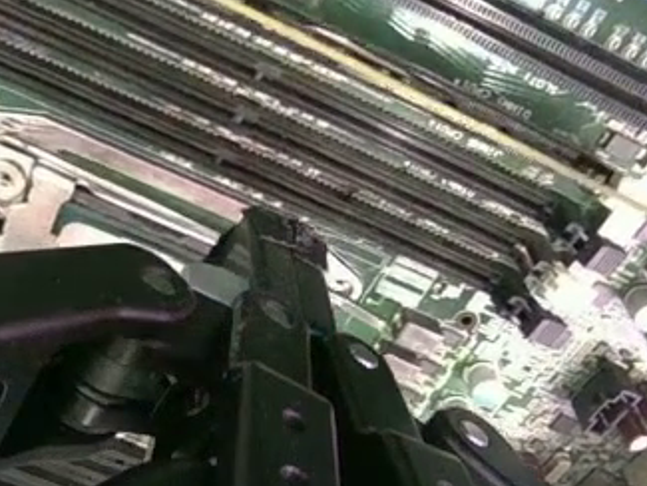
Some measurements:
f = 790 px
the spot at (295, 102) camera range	16.7 cm
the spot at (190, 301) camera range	10.9 cm
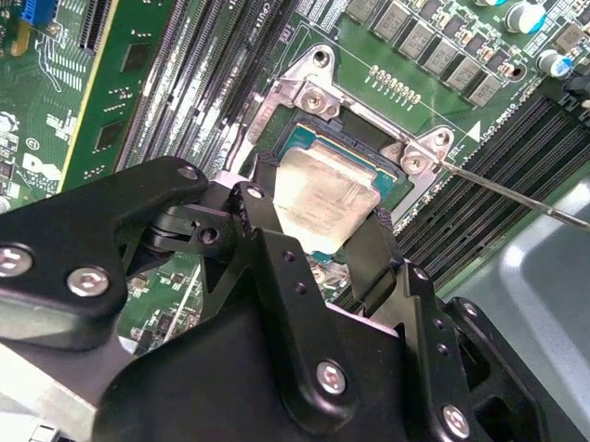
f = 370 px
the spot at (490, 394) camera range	9.1 cm
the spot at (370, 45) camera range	12.4 cm
